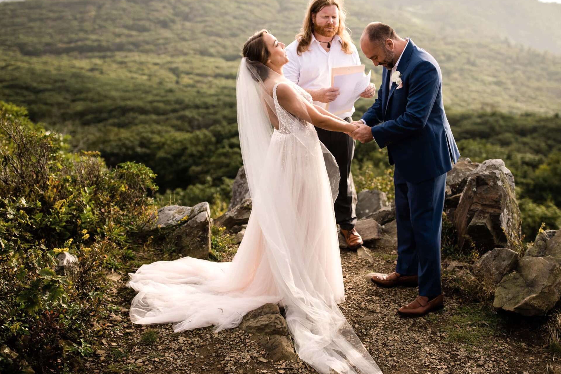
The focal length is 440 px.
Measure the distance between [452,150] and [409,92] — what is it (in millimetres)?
698

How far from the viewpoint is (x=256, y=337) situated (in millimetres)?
3467

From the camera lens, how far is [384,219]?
20.4 ft

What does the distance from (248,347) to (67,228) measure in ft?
7.97

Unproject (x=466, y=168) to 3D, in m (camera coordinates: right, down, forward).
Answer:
(2.46, -0.24, 5.72)

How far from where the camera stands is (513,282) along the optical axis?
12.2ft

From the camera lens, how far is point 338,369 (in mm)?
3121

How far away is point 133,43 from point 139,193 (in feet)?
262

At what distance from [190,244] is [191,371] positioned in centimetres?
204

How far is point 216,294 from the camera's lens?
405 cm

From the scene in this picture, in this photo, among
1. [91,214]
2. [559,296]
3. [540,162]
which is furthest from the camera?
[540,162]

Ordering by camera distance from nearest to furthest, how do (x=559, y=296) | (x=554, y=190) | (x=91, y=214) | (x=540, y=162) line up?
1. (x=559, y=296)
2. (x=91, y=214)
3. (x=554, y=190)
4. (x=540, y=162)

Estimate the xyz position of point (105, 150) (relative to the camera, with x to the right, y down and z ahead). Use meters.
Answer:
(-9.25, -1.92, 23.98)

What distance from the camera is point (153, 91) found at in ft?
150

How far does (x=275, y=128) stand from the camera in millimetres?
4003

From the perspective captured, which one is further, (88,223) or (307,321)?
(88,223)

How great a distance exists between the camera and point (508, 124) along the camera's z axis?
1157 inches

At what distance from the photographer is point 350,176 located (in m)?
5.56

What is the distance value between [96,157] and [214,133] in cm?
2045

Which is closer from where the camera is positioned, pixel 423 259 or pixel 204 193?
pixel 423 259

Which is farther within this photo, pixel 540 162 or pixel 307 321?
pixel 540 162

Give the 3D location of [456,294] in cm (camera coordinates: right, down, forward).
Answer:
(169, 102, 417)

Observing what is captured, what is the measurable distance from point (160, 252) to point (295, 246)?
1.88 metres
